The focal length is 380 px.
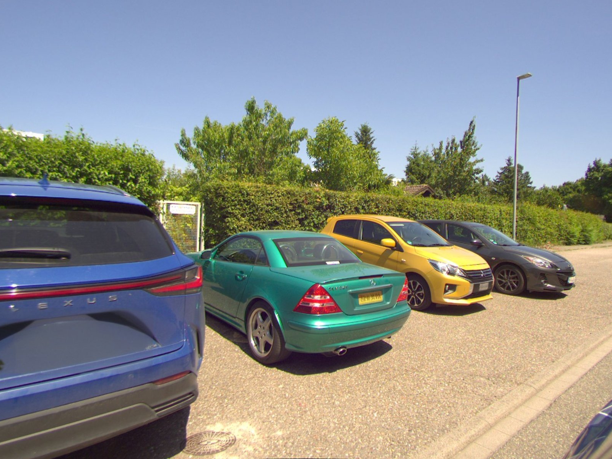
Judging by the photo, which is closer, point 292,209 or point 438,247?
point 438,247

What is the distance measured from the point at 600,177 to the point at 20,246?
8143 centimetres

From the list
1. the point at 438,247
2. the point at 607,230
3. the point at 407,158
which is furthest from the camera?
the point at 407,158

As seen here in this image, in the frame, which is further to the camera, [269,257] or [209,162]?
[209,162]

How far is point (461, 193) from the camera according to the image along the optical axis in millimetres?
21263

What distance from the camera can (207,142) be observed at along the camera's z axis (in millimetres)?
11379

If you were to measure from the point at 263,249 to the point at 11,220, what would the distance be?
2661 millimetres

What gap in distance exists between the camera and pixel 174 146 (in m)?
13.4

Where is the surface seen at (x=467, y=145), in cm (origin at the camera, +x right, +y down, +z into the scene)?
(912, -458, 2138)

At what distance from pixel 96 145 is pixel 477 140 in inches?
764

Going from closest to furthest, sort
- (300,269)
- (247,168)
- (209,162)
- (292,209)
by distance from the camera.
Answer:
(300,269)
(292,209)
(247,168)
(209,162)

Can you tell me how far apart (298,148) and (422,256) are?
6.94 meters

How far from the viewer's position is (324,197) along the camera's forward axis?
11419 millimetres

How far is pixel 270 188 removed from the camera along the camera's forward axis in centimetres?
1018

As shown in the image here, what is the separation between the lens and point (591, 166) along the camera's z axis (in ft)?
216

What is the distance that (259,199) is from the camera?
390 inches

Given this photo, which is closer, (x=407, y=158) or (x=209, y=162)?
(x=209, y=162)

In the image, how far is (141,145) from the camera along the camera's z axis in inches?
309

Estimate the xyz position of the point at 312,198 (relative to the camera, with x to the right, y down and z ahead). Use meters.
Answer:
(0.19, -0.88, 11.17)

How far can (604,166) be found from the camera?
64237 mm

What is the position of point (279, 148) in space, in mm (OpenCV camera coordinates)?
(-755, -2237, 10946)

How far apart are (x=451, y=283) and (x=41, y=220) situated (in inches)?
216

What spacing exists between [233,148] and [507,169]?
6287cm
